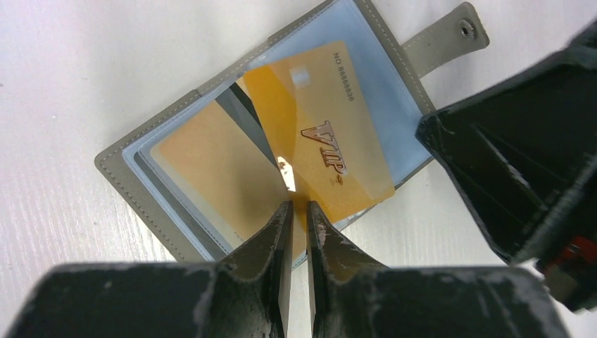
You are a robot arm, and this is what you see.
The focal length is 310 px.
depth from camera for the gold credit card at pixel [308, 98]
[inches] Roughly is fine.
6 inches
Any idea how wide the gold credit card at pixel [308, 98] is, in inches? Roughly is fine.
2 inches
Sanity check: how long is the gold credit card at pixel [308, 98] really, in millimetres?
83 millimetres
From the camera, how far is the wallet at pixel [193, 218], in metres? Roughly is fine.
0.14 metres
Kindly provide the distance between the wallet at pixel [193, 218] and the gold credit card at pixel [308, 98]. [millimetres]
79 millimetres
